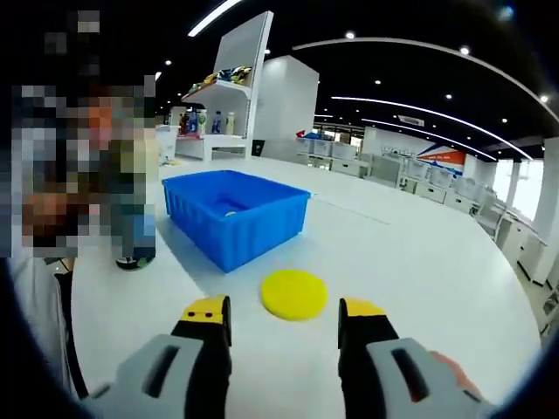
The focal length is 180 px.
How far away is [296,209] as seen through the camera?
26.3 centimetres

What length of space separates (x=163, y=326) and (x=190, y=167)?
864 millimetres

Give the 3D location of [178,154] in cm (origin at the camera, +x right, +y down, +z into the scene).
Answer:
(-92.5, -47.1, 129.9)

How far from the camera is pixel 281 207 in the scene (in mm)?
230

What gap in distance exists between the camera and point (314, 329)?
0.465ft

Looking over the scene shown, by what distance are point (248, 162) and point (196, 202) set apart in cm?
91.8

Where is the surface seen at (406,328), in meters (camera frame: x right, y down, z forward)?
(0.123, 0.124, 0.133)

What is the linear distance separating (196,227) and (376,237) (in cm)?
31.1

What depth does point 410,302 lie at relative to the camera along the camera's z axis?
0.168m

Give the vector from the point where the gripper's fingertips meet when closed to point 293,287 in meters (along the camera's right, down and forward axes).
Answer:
(-0.006, 0.029, 0.061)

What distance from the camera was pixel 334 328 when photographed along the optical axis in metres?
0.142

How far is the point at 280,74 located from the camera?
2.463 m

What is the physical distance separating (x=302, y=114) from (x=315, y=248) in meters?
3.388

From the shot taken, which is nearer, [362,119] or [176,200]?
[176,200]

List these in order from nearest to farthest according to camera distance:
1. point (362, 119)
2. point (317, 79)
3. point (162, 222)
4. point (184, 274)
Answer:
1. point (184, 274)
2. point (162, 222)
3. point (317, 79)
4. point (362, 119)

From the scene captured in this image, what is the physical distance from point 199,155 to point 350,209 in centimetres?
100.0

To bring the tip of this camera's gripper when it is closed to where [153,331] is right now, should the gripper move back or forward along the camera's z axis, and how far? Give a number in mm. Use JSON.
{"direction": "back", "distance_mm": 25}

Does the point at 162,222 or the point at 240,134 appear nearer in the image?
the point at 162,222

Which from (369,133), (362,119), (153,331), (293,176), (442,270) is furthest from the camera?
(369,133)

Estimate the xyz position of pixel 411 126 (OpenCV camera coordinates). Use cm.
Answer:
(408.7, -279.6, 466.8)

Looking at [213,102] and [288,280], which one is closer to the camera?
[288,280]

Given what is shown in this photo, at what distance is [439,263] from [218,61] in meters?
2.100

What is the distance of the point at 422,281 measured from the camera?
0.665 feet

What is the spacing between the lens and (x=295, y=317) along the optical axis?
0.500 feet

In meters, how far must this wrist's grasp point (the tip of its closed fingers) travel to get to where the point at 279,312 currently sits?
0.055

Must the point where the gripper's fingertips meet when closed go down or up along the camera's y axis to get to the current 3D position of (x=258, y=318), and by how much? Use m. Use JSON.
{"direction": "down", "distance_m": 0.045}

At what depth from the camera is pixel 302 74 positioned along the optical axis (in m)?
2.731
